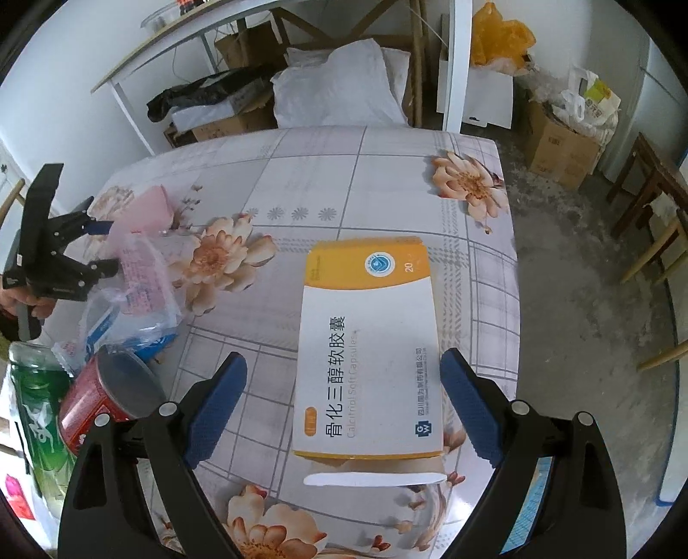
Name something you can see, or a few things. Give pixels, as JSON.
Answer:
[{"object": "green pack", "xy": [39, 409]}, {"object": "red can", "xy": [99, 396]}]

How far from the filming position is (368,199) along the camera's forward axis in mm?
210

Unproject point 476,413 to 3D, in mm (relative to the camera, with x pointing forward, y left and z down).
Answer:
(73, -46, 44)

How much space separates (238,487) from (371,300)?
144 millimetres

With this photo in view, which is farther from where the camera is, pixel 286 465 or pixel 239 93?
pixel 239 93

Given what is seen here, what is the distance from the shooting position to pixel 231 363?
0.096 metres

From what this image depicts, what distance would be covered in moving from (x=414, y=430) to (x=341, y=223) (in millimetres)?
154

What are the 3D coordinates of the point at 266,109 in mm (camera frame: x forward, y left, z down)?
(812, 279, -658)

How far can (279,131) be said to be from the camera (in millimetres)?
294

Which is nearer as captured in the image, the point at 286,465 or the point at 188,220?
the point at 286,465

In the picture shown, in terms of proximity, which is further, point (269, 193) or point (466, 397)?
point (269, 193)

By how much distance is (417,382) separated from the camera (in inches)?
4.24

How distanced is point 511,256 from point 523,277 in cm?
61.1

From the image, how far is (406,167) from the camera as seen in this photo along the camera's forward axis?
8.78 inches

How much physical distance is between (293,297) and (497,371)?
0.147 metres

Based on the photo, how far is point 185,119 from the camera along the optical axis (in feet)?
2.382

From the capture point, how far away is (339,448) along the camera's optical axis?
0.101 metres

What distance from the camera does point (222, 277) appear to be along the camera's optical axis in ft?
0.644
